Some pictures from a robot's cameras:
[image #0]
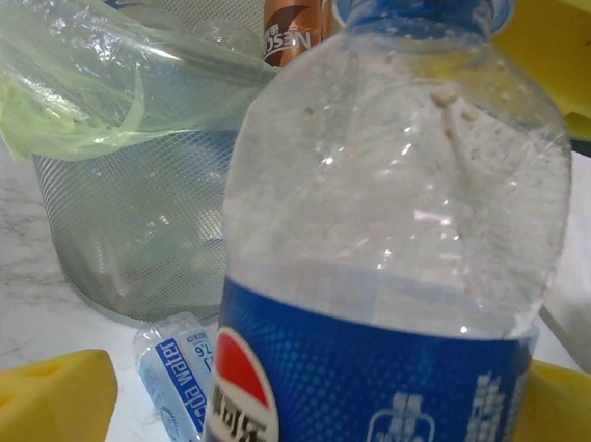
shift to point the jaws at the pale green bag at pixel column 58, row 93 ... Left by 11.8 cm, then up by 4.1 cm.
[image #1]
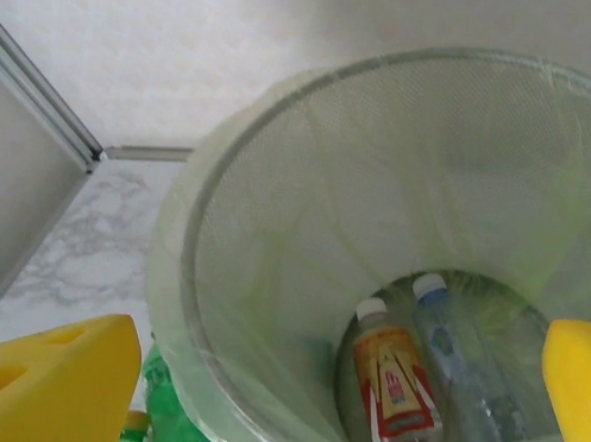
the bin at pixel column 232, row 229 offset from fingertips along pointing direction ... 17.8 cm.
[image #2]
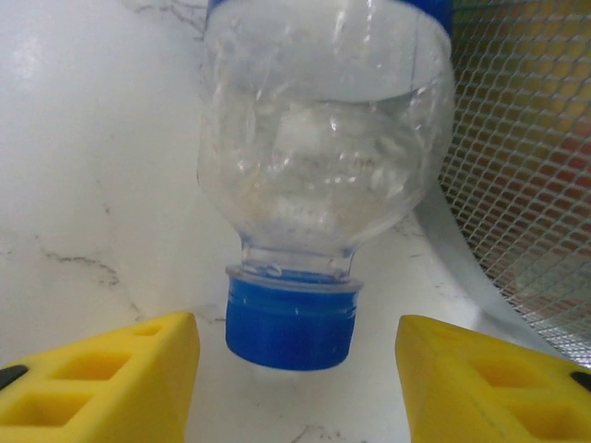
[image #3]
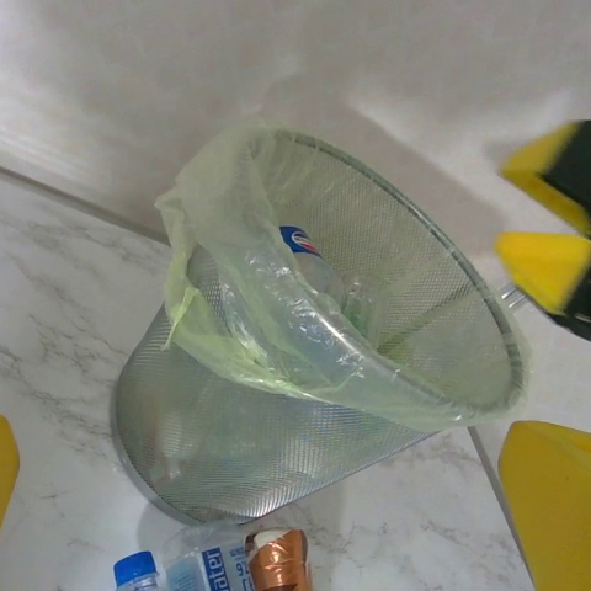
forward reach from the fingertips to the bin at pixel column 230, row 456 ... 18.1 cm.
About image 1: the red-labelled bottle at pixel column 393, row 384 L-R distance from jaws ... Right by 4.3 cm.
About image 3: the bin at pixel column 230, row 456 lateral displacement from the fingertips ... Left by 2.1 cm.
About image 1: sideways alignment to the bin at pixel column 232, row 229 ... Left by 6.9 cm.
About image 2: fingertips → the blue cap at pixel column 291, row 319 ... 1.7 cm.
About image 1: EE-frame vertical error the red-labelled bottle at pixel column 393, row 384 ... Down by 26.6 cm.
